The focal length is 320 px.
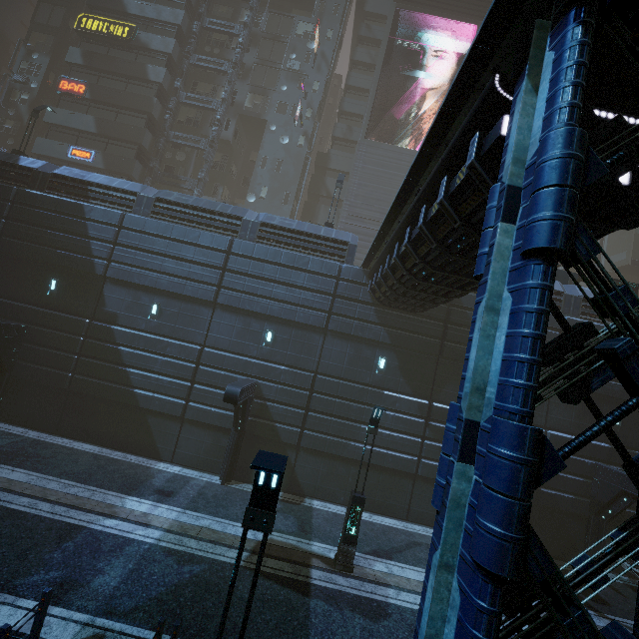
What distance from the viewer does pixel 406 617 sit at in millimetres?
9461

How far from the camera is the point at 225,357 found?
53.5 ft

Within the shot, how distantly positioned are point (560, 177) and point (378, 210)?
2732cm

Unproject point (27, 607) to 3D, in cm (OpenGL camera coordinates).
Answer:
(-647, -638, -708)

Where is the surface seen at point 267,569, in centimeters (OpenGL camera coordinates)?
(-165, -788, -1007)

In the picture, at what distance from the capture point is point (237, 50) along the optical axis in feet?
97.8

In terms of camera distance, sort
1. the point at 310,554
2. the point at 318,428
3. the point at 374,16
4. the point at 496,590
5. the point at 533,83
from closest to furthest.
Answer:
the point at 496,590
the point at 533,83
the point at 310,554
the point at 318,428
the point at 374,16

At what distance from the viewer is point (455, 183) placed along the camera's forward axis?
6383mm

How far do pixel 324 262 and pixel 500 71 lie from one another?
12.2 metres

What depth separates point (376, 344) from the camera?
54.7 ft

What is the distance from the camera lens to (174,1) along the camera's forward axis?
2977 cm

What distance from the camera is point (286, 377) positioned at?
639 inches

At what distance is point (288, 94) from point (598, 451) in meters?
37.2

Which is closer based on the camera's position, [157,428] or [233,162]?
[157,428]

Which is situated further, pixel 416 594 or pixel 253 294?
pixel 253 294

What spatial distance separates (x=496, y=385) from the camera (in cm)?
329

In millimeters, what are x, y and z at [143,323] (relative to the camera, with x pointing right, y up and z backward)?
(-9196, -234, -16672)

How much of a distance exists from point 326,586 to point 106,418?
13.0m

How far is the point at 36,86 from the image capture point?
2984 centimetres

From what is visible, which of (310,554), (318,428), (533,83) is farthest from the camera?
(318,428)

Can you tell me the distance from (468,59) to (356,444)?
49.2 feet

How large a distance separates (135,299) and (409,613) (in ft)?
57.3

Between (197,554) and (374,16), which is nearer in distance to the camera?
(197,554)
